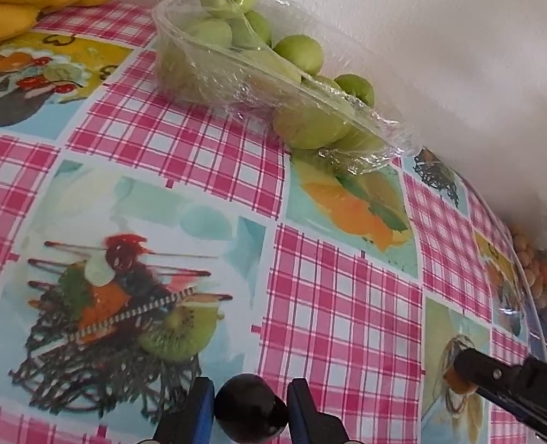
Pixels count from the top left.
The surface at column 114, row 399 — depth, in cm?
10.3 cm
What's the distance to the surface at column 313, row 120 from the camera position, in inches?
7.6 in
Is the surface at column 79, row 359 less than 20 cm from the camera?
Yep
